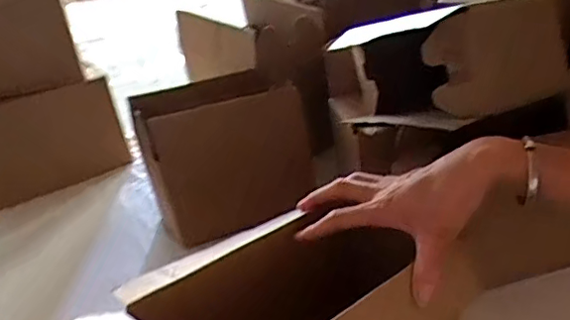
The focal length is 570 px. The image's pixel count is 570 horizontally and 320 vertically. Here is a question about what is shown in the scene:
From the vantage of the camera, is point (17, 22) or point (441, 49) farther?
point (17, 22)

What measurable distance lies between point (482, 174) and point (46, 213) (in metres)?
0.724

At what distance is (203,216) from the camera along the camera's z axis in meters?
0.790

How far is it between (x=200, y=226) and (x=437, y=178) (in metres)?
0.429

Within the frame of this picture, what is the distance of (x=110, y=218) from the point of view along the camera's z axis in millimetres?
895

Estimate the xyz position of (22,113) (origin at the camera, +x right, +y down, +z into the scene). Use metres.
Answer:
(-0.401, -0.070, 0.960)

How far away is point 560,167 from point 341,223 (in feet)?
0.617

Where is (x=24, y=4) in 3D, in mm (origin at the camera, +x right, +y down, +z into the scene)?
(-361, -217, 882)

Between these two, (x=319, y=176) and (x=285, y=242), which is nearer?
(x=285, y=242)

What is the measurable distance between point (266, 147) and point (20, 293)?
360 mm

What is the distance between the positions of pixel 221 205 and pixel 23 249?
28.2 cm

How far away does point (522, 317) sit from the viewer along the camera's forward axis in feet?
1.952

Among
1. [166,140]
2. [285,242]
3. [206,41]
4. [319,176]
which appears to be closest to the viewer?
[285,242]

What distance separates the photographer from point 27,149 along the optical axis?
3.236ft

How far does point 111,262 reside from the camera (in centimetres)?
79.9

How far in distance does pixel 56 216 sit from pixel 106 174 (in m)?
0.130

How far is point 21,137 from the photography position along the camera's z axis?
978mm

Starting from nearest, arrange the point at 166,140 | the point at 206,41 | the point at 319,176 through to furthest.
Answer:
the point at 166,140
the point at 319,176
the point at 206,41

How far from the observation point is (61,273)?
2.600 feet

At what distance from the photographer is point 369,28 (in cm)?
63.9

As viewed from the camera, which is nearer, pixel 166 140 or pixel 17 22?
pixel 166 140

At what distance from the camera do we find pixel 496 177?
43.4 cm

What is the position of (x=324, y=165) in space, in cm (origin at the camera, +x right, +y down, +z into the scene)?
(6.0, 0.9, 84.3)
